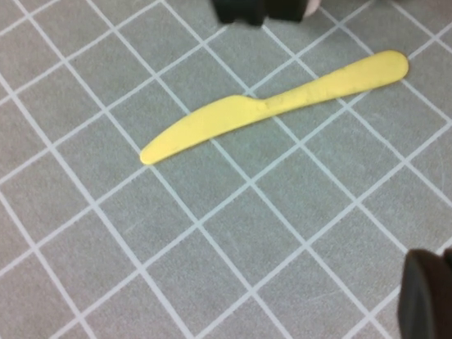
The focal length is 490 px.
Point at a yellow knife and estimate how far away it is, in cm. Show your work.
Location: (231, 113)
Opposite edges: (148, 144), (405, 57)
Span in pixels = sqrt((405 - 148)**2 + (144 - 57)**2) = 271 px
Actual span ~ 17.3 cm
Depth = focal length * actual span / span in pixels = 490 * 17.3 / 271 = 31.3 cm
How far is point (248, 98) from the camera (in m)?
0.32
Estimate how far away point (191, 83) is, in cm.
32.7
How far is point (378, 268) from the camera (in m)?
0.28
